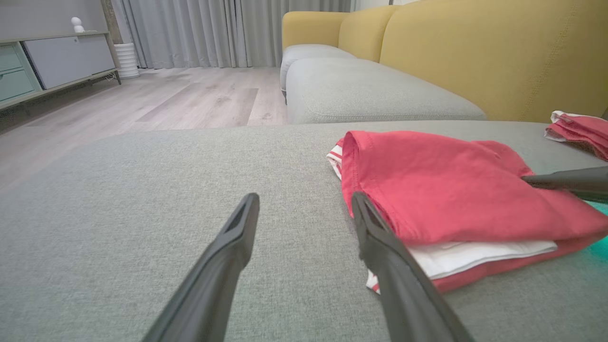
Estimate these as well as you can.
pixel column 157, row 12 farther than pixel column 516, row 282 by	272cm.
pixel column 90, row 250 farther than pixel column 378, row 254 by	10cm.
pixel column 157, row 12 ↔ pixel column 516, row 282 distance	408cm.
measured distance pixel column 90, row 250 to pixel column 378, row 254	22cm.
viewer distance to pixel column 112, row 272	16cm.
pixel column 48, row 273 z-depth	16cm.
